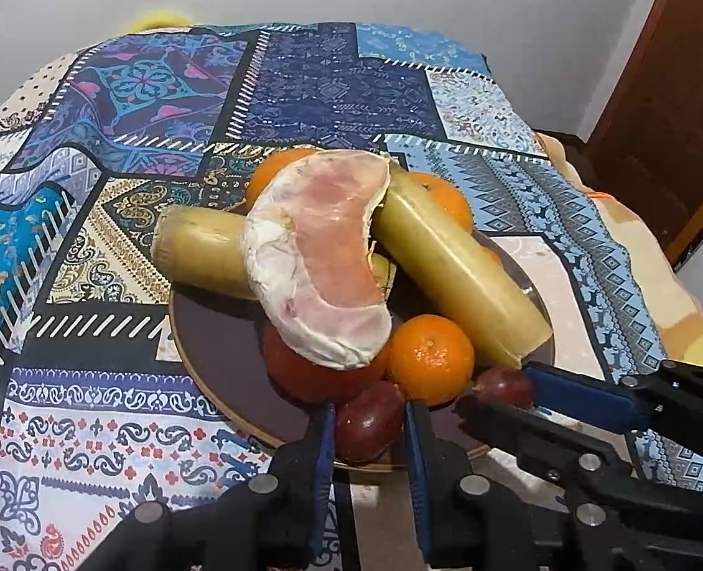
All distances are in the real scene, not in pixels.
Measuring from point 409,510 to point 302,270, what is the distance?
0.105 m

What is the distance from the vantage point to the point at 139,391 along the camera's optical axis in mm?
145

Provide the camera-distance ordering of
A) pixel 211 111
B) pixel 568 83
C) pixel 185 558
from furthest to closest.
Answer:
pixel 568 83 → pixel 211 111 → pixel 185 558

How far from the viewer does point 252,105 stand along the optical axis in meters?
0.334

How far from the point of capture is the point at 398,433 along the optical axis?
124mm

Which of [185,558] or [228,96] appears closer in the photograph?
[185,558]

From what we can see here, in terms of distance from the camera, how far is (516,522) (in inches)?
2.34

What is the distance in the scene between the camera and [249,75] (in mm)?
362

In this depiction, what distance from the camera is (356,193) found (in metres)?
0.146

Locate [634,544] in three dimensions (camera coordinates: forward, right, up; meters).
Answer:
(0.046, 0.056, -0.050)

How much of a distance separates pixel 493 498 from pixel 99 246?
0.775 ft

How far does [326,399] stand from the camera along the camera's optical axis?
0.133 m

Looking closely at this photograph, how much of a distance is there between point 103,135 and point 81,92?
7.7cm

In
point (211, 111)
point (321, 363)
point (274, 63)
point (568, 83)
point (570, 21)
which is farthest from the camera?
point (568, 83)

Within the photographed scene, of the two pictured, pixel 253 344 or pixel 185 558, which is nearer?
pixel 185 558

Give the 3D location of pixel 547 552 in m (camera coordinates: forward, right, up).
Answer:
(0.055, 0.039, -0.053)

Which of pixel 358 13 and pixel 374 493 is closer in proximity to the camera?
pixel 374 493

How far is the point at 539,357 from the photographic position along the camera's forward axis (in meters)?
0.169

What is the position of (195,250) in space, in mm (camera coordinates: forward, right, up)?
(148, -64, 15)

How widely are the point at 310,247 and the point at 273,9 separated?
1212mm

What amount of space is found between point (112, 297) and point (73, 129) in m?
0.170

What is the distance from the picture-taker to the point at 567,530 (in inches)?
2.29

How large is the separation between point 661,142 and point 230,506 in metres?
2.144
